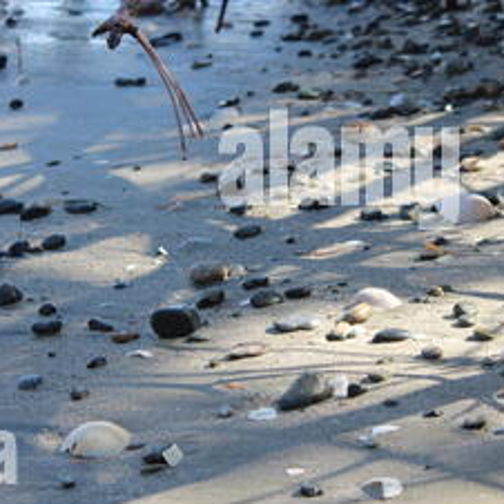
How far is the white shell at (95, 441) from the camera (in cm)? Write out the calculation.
Endpoints: (61, 442), (131, 442)
Physical span ≈ 11.3 cm
Span in the image = 131 - 61 = 70 px
Focal length ≈ 1410 px
Depth = focal length × physical span / span in the image = 1410 × 11.3 / 70 = 227.6 cm
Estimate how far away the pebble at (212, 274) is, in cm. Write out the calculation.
Endpoints: (189, 278), (230, 270)
Physical span ≈ 9.2 cm
Span in the image = √((230 - 189)² + (278 - 270)²) = 42 px
Depth = focal length × physical span / span in the image = 1410 × 9.2 / 42 = 308.9 cm
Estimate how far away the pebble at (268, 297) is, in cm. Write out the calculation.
Endpoints: (249, 302), (282, 295)
Physical span ≈ 7.1 cm
Span in the image = √((282 - 249)² + (302 - 295)²) = 34 px
Depth = focal length × physical span / span in the image = 1410 × 7.1 / 34 = 294.4 cm
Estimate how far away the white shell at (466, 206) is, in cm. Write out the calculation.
Endpoints: (438, 213), (494, 204)
Physical span ≈ 13.5 cm
Span in the image = √((494 - 438)² + (213 - 204)²) = 57 px
Depth = focal length × physical span / span in the image = 1410 × 13.5 / 57 = 333.9 cm
